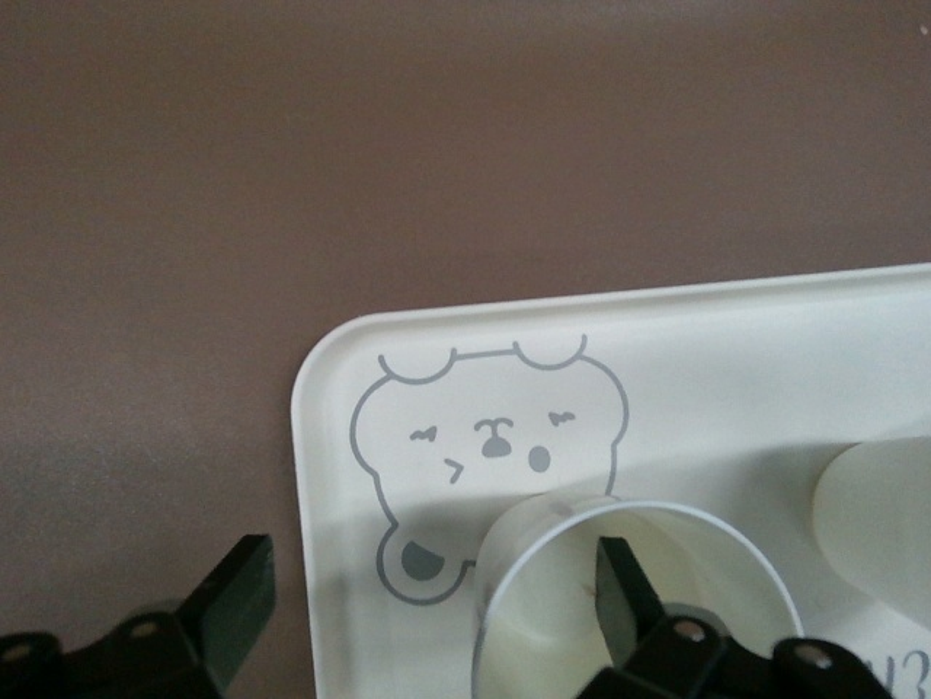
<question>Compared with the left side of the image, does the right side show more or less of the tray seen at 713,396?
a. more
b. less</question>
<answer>a.</answer>
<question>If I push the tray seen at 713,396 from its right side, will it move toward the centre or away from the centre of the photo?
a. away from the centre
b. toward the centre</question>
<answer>b.</answer>
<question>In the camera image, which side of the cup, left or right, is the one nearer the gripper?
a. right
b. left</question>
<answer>b.</answer>
